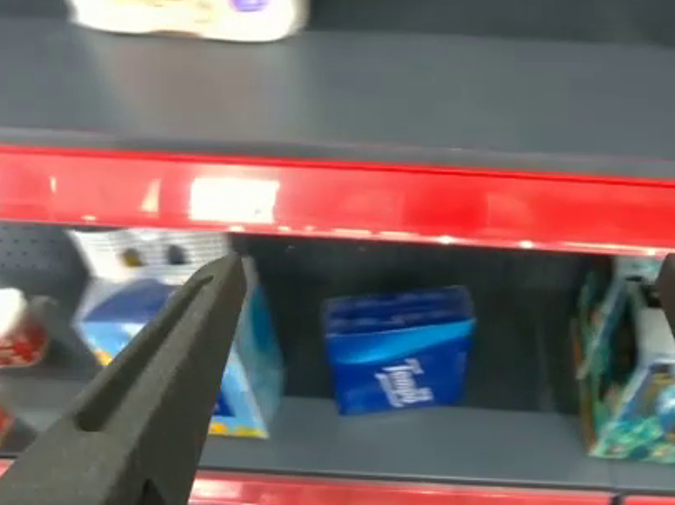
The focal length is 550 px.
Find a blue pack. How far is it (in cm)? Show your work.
Position in the image: (399, 335)
Edges: (328, 358), (469, 343)
Size in pixels = √((469 - 328)² + (358 - 343)²) = 142 px
Actual size ≈ 15.1 cm
Distance = focal length × actual size / size in pixels = 550 × 15.1 / 142 = 58.5 cm
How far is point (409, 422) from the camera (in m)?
0.672
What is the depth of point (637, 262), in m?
0.565
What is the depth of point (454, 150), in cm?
29.0
